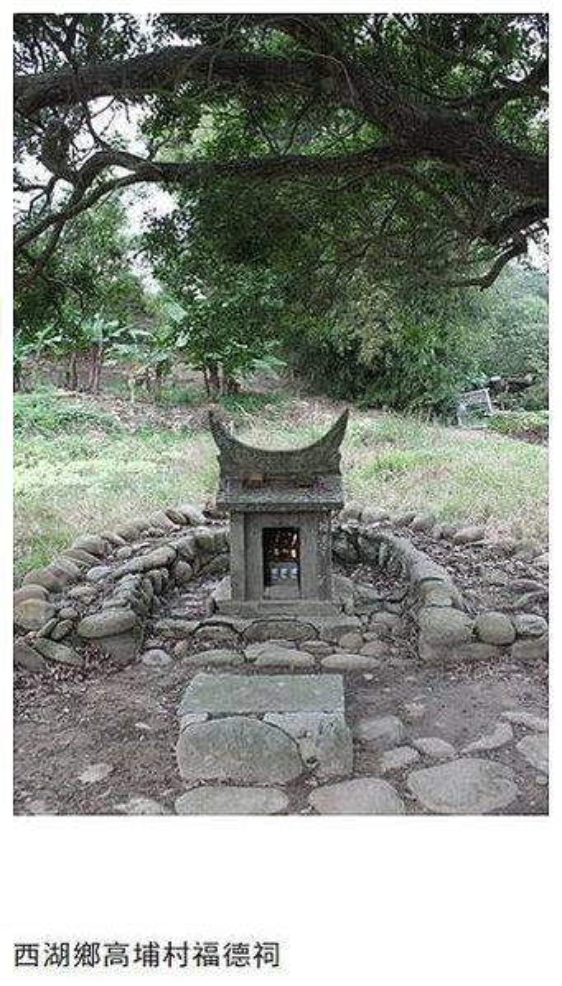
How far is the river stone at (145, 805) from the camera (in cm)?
288.8
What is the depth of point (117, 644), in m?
4.38
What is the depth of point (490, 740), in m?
3.33
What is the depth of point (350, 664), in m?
4.33
